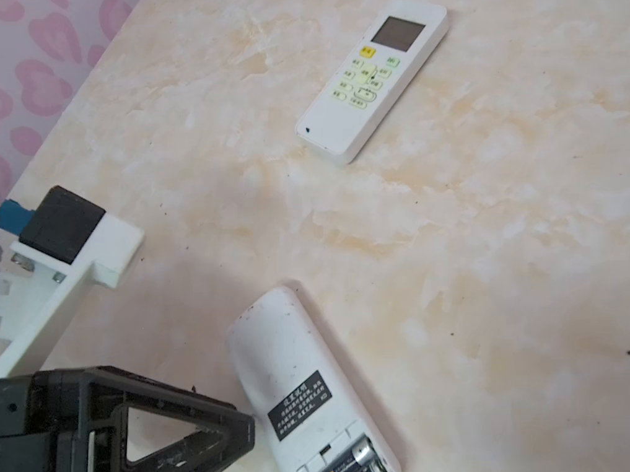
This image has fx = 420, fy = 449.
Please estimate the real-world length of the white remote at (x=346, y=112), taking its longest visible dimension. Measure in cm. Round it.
13 cm or so.
